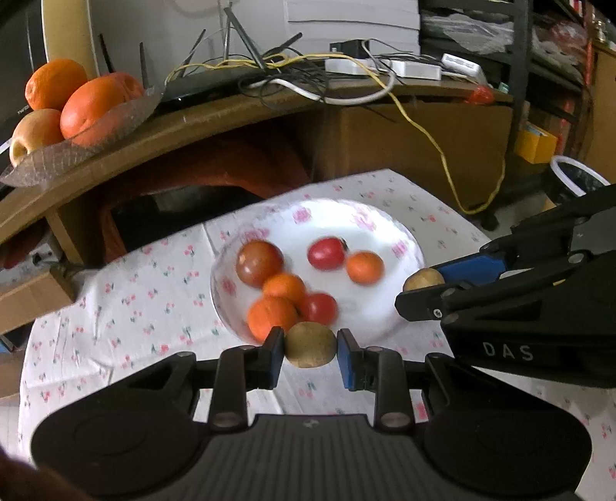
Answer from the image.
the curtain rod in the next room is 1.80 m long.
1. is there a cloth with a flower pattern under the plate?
yes, there is
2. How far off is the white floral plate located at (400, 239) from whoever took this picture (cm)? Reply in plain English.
Judging by eye, the white floral plate located at (400, 239) is 25.6 centimeters from the camera.
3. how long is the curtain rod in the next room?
1.80 m
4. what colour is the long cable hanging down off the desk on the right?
the hanging cable is yellow.
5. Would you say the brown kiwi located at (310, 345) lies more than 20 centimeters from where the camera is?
No.
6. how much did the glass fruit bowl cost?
can't tell from the photo
